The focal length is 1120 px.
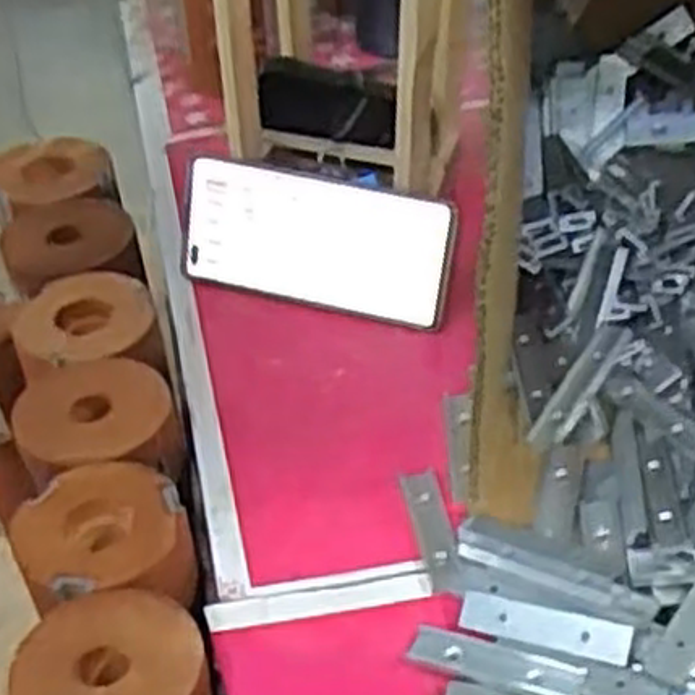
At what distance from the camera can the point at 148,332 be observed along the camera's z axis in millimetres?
635

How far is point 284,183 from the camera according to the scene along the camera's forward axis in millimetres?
675

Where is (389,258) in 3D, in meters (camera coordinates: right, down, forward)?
(0.026, -0.051, 0.672)

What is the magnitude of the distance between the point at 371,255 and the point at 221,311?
0.327ft

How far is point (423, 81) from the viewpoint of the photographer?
658 mm

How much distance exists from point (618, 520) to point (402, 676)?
12.9cm

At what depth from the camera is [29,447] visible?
559 mm

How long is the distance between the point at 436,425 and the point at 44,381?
21.0 cm

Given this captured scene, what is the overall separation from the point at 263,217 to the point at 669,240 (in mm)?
237

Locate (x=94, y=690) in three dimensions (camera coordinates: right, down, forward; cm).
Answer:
(-10.3, 14.1, 45.3)

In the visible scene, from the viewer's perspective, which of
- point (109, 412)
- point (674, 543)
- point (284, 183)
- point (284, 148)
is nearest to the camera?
point (674, 543)

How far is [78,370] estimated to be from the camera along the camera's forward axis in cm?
61.7

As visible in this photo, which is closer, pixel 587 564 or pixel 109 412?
pixel 587 564

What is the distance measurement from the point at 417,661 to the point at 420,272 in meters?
0.259

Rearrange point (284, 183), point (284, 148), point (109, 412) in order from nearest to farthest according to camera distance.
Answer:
1. point (109, 412)
2. point (284, 183)
3. point (284, 148)

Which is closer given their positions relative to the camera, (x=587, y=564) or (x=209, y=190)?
(x=587, y=564)

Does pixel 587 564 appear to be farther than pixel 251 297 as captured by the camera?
No

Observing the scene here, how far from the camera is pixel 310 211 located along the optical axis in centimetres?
67.8

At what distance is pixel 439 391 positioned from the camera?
0.628 m

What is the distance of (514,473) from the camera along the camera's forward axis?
0.566 m

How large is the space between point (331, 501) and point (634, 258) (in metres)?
0.211

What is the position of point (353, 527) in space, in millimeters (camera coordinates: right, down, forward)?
(3, 91, 562)

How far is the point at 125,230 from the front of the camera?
71.1 cm
